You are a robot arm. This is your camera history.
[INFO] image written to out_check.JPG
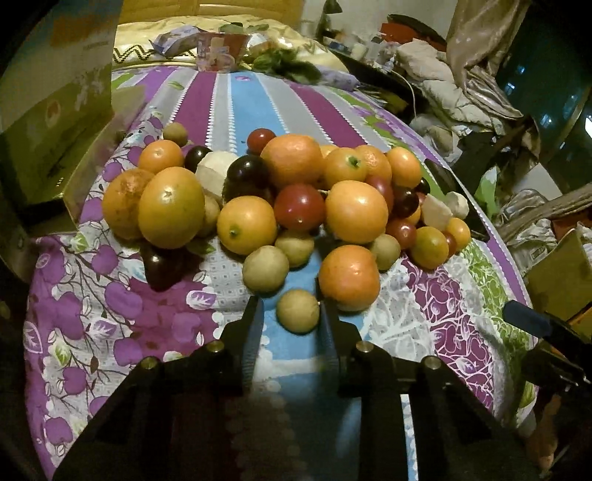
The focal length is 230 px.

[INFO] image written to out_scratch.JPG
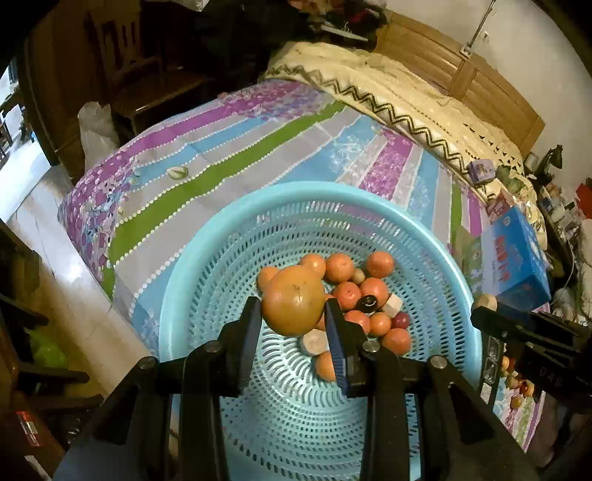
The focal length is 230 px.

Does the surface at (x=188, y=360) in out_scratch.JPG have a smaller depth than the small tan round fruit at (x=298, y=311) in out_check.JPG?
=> yes
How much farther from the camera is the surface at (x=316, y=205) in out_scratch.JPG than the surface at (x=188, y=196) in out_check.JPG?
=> 18.4 cm
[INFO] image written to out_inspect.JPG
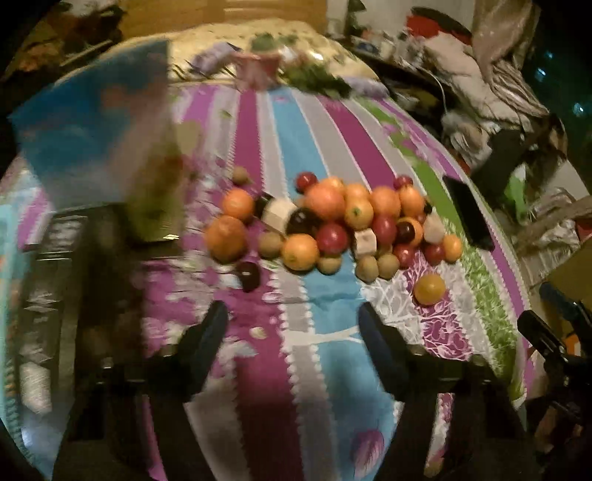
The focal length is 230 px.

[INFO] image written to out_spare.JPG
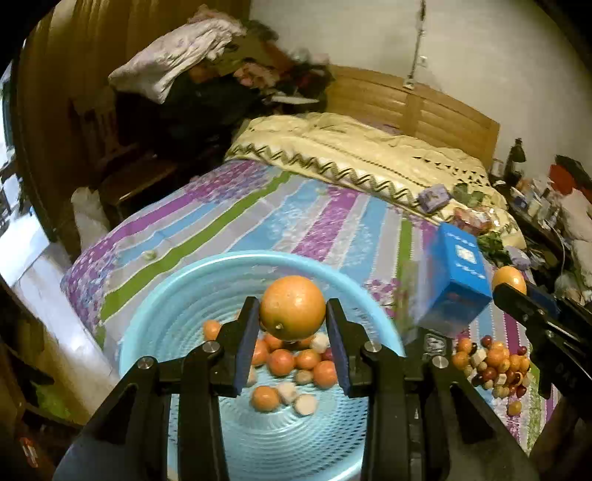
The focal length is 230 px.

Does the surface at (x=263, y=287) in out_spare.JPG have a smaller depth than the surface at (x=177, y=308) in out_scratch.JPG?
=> no
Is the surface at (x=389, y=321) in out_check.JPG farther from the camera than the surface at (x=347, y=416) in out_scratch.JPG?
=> no
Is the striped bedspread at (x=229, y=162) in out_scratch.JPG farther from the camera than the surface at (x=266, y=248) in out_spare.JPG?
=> no
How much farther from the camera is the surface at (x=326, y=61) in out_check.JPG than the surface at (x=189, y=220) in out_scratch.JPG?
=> 22.2 cm
